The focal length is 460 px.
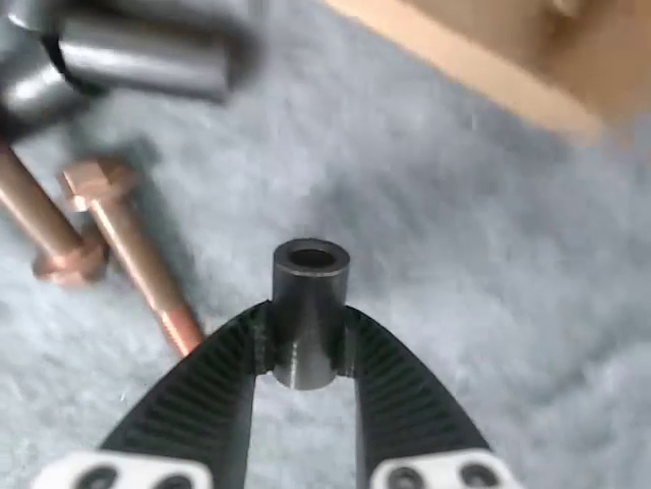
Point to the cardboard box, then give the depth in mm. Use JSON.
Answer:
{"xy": [488, 52], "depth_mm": 83}

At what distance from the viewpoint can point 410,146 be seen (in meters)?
0.126

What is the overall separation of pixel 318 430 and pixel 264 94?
0.382 ft

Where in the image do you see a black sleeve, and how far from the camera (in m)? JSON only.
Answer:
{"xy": [310, 307], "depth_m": 0.109}

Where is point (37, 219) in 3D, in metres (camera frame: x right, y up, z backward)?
(-0.075, 0.006, -0.116)

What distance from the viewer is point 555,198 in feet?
0.432

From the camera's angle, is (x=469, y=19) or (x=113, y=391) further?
(x=113, y=391)

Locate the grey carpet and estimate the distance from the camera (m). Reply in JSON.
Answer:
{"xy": [488, 265], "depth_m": 0.140}

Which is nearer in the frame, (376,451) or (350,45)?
(376,451)

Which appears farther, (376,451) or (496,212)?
(496,212)

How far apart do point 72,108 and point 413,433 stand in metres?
0.107

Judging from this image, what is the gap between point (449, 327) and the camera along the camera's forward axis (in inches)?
5.87

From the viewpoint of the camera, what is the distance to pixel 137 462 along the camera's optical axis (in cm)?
7.5

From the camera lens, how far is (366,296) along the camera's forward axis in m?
0.145

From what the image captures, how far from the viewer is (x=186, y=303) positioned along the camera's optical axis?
146mm

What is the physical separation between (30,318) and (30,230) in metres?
0.046

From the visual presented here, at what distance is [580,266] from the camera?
0.140 meters

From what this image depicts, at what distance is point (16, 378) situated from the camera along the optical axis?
0.158 meters

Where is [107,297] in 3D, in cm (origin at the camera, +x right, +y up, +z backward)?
(-7.2, -1.7, -14.5)

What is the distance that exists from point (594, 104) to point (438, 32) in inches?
1.28
